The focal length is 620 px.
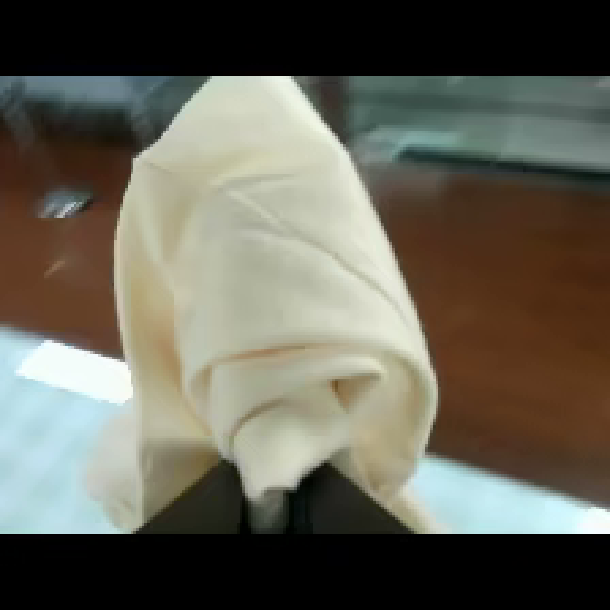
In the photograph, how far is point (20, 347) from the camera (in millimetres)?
976

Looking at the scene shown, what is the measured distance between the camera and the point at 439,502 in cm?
71.8

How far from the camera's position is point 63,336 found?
98.7cm

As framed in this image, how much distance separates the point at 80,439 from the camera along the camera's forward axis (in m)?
0.83

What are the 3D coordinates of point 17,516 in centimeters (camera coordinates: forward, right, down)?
(75.9, -30.0, 21.5)

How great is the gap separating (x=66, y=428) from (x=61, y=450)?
0.04 metres

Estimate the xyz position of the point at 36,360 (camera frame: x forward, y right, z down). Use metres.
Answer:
(0.950, -0.347, 0.033)

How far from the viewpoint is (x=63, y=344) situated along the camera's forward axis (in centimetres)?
97.2

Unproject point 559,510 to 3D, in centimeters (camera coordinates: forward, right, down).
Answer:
(69.2, 32.6, 19.0)

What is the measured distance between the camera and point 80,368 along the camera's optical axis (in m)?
0.93

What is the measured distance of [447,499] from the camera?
719 millimetres

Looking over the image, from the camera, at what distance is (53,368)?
0.93m

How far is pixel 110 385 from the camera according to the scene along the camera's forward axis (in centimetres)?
89.6
